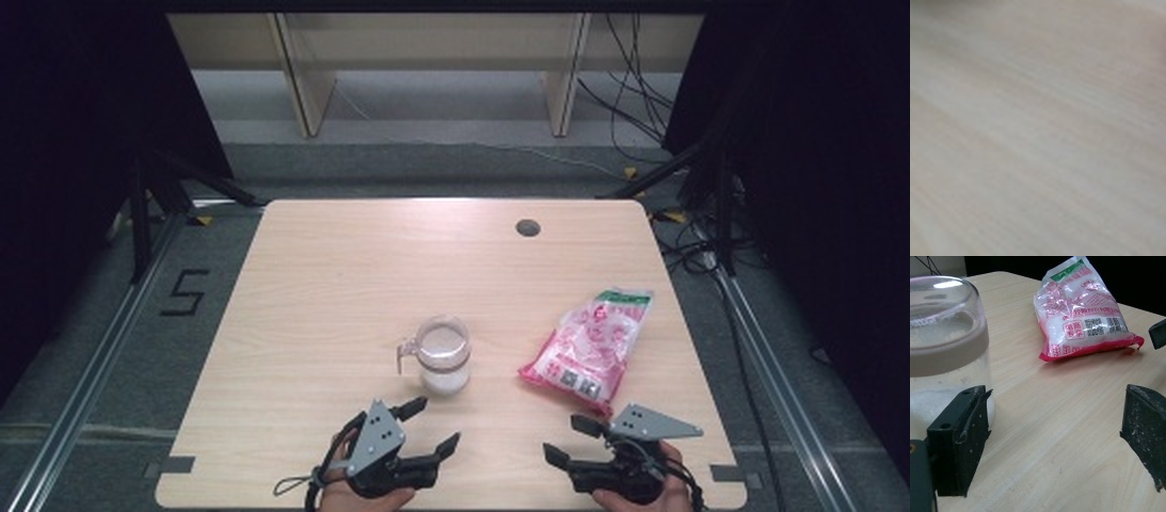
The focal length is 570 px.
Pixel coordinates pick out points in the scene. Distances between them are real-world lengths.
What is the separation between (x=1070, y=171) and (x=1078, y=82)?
0.04m

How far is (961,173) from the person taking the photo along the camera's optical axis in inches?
7.54

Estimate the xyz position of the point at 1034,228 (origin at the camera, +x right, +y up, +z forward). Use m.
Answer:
(-0.002, -0.030, 0.172)

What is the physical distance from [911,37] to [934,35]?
0.038ft

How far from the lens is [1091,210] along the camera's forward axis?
172 mm

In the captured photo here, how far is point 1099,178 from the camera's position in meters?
0.18

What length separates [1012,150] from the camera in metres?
0.19

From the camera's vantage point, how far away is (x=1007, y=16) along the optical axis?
242 mm

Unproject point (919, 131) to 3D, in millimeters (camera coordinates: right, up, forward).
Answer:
(-45, -1, 208)

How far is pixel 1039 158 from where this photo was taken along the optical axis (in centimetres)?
18.9

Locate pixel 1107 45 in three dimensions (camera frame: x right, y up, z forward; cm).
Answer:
(2.5, 3.1, 21.7)

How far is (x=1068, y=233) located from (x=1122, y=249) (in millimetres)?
17

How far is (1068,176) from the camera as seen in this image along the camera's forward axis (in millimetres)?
182

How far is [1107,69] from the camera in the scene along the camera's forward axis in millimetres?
209

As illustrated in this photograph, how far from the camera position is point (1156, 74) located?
0.20 m

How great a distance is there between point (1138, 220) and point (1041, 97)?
61 millimetres
